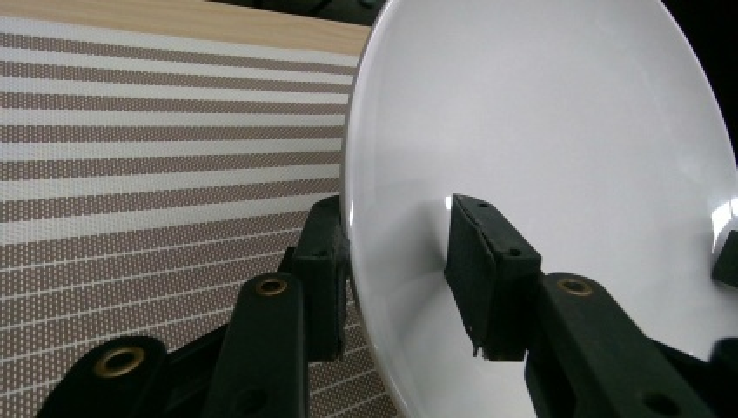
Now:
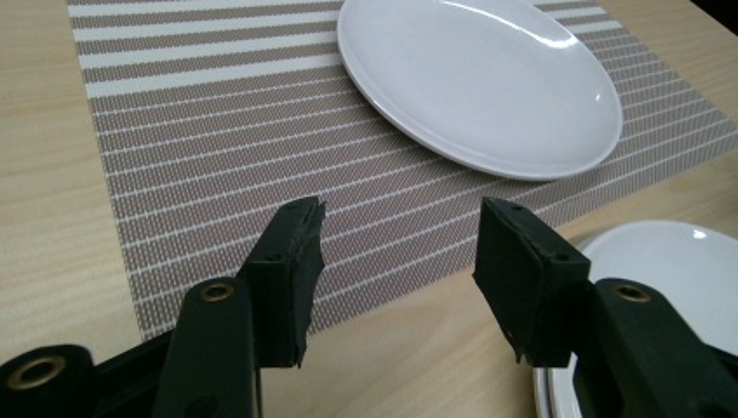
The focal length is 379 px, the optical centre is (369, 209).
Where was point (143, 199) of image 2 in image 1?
out of view
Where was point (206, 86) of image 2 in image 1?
[77, 240]
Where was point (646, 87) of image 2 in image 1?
hidden
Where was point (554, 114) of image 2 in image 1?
hidden
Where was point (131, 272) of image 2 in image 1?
out of view
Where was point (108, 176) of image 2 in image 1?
out of view
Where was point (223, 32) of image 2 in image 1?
[123, 160]
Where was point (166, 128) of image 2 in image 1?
[0, 305]
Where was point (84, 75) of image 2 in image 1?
out of view
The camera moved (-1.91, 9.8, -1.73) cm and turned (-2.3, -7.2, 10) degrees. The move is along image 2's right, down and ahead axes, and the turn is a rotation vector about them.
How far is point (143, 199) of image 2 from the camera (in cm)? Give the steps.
Match in image 1: out of view, so can't triangulate
Depth ≈ 16.9 cm
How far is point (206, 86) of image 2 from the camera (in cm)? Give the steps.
Match in image 1: (77, 240)
Lens distortion: small
Without the rotation = (77, 240) rotated by (2.3, 7.2, -10) degrees = (155, 265)
Shift in y = 265 - 86 = 179 px
Pixels from centre = 265 - 209 = 56 px
Depth = (focal length × move down - pixels from centre × move ahead) / shift = (379 × 9.8 - 56 × (-1.73)) / 179 = (3714.2 - (-96.88)) / 179 = 3811.08 / 179 = 21.3 cm
